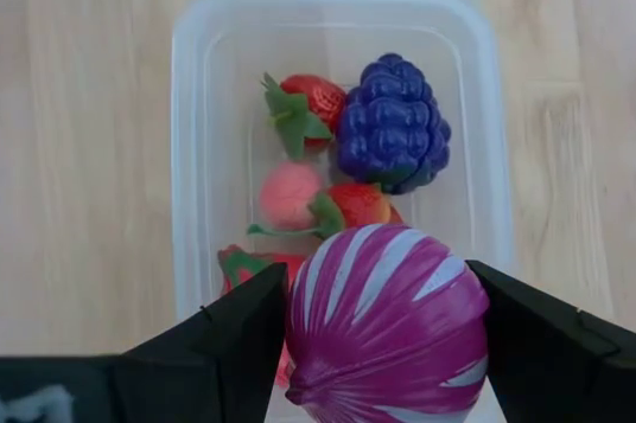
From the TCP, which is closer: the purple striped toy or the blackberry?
The purple striped toy
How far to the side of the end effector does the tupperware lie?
Left by 8.2 centimetres
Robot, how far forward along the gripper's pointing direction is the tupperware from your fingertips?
Roughly 9.0 centimetres
